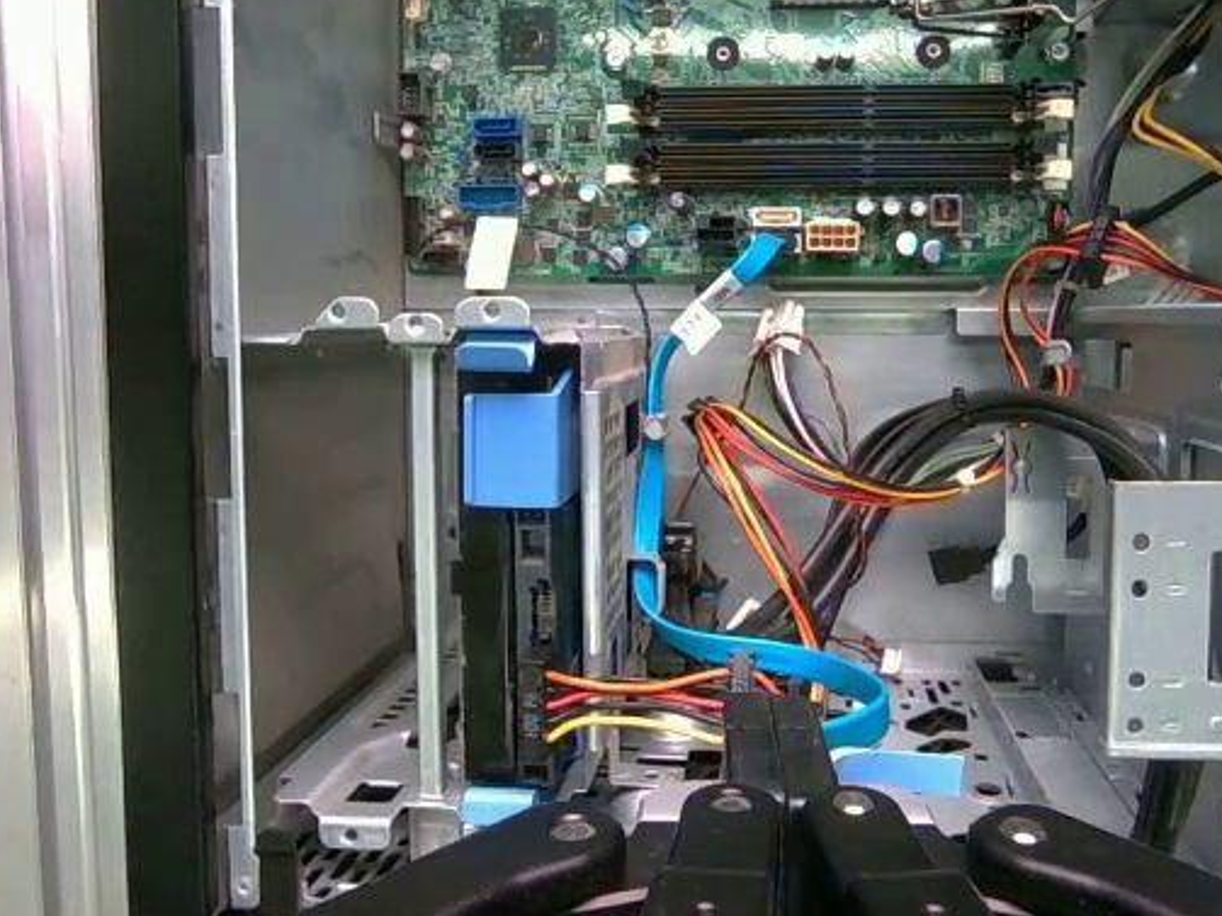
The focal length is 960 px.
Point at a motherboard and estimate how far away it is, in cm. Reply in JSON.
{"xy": [676, 54], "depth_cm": 34.9}
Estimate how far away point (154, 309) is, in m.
0.206
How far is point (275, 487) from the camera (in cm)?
27.1
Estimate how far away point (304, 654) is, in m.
0.283
